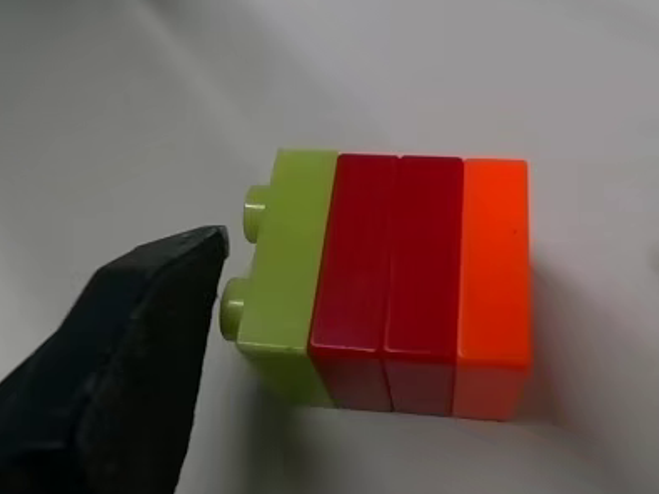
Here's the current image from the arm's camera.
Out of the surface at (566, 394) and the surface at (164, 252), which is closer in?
From the camera's viewpoint, the closer of the surface at (566, 394) and the surface at (164, 252) is the surface at (164, 252).

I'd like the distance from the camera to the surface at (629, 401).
Measured from the camera, the surface at (629, 401) is 104mm away.

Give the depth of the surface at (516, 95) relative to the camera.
Relative to the camera, the surface at (516, 95) sits at a depth of 135mm.

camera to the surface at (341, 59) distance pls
From where the picture was taken, the surface at (341, 59) is about 147mm away.

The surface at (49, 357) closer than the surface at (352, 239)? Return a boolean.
True

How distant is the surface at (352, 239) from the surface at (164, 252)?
The distance separating the surface at (164, 252) and the surface at (352, 239) is roughly 26mm.

